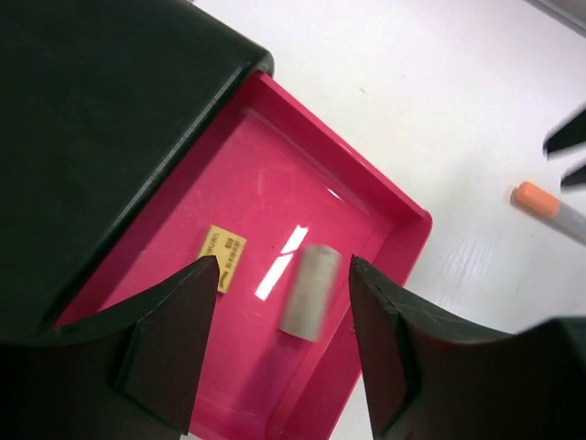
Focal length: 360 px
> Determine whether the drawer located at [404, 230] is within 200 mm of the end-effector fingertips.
Yes.
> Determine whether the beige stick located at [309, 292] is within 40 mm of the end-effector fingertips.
No.
